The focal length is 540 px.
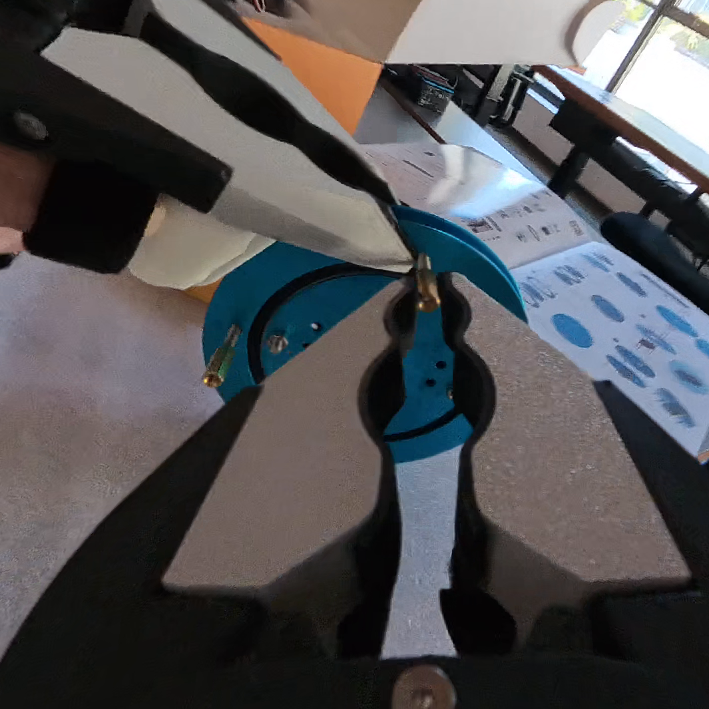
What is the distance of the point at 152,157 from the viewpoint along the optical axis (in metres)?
0.120

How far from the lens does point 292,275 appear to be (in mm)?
181

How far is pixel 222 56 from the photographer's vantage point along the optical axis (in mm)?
149

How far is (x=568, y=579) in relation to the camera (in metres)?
0.063

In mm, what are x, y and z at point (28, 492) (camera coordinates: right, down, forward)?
(-101, 43, 193)

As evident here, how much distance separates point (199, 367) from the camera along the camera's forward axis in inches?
10.05

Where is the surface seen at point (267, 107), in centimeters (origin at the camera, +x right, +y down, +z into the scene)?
(-2.4, -7.3, 15.9)

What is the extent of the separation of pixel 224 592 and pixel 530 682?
0.036 metres

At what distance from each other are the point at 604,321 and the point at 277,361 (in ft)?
1.195

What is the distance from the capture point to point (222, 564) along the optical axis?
0.234ft

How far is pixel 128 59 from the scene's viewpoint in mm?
126

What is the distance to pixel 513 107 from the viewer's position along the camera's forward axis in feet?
7.673

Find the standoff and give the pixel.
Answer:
(427, 288)

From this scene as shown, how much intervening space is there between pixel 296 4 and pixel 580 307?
0.423 metres

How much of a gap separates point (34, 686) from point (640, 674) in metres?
0.061

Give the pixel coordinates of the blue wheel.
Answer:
(336, 304)
